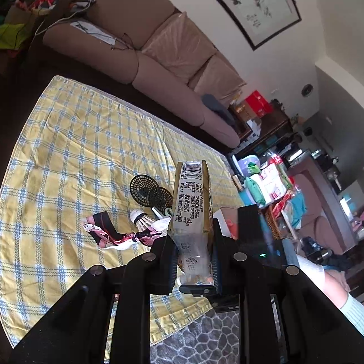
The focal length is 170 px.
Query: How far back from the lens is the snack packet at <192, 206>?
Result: 95 millimeters.
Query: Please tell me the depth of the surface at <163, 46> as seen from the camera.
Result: 1042 millimeters.
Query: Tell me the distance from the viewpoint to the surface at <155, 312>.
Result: 193 millimeters.
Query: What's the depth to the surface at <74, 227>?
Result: 192 millimeters.
